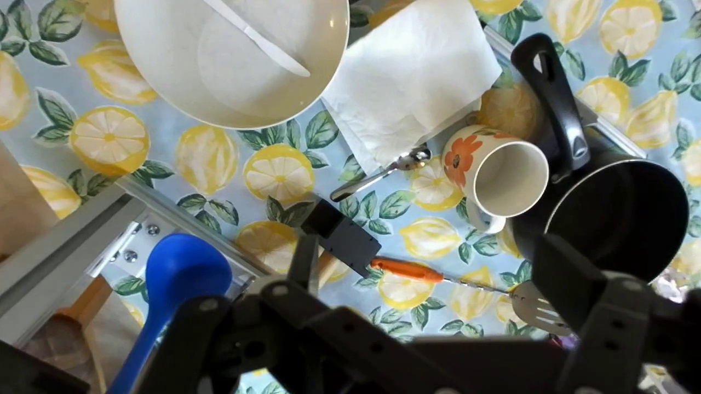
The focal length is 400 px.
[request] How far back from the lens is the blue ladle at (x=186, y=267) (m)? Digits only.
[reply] 0.431
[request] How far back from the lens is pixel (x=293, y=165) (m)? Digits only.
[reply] 0.475
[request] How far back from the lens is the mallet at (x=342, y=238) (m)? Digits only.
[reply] 0.463
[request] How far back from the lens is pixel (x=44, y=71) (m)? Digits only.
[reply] 0.405
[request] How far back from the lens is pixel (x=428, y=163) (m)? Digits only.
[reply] 0.497
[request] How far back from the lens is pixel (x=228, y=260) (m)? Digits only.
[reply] 0.461
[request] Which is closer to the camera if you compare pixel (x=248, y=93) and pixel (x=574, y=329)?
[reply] pixel (x=574, y=329)
